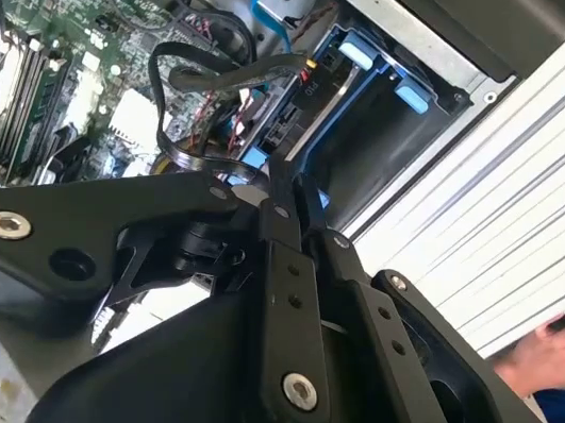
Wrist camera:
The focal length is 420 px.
<question>Which is at less depth: point [397, 418] or point [432, 288]?</question>
<answer>Measured from the camera, the closer of point [397, 418] and point [432, 288] is point [397, 418].</answer>
<question>Which is at less depth: point [38, 328] or point [38, 122]?</question>
<answer>Measured from the camera, the closer of point [38, 328] and point [38, 122] is point [38, 328].</answer>
<question>Which is at less depth: point [507, 146] or point [430, 152]?</question>
<answer>Measured from the camera, the closer of point [507, 146] and point [430, 152] is point [430, 152].</answer>
<question>How far does the camera sit from point [464, 71] in millimeters?</question>
<answer>The distance between the camera and point [464, 71] comes out to 171 millimeters.</answer>
<question>Next, the distance between point [38, 328] and point [397, 418]. (in millimeters)</question>
<answer>The direct distance between point [38, 328] and point [397, 418] works out to 60 millimeters.</answer>
